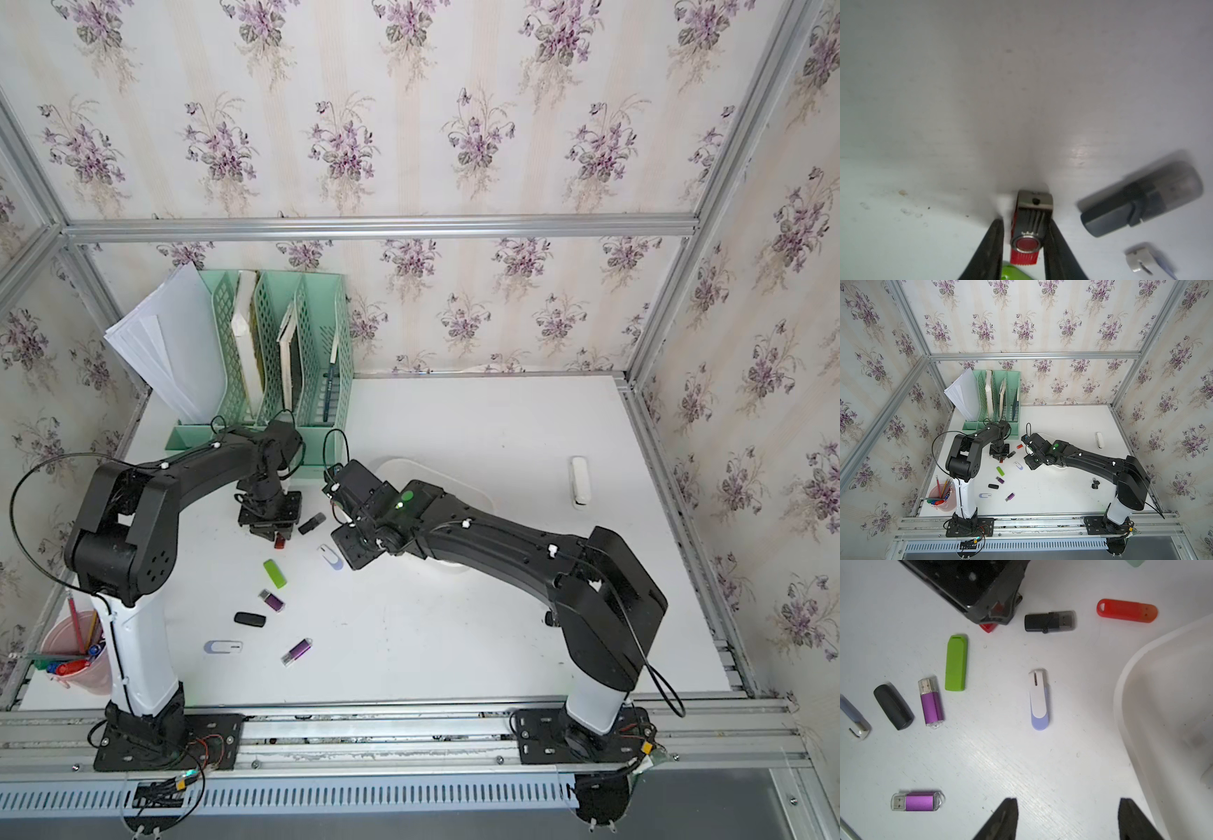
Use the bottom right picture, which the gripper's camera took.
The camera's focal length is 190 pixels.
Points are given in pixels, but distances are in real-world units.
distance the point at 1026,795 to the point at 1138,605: 22.2 centimeters
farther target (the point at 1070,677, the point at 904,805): The point at 904,805
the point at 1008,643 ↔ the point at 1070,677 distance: 7.8 centimeters
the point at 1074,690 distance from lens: 20.4 centimeters
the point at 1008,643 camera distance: 22.5 centimeters
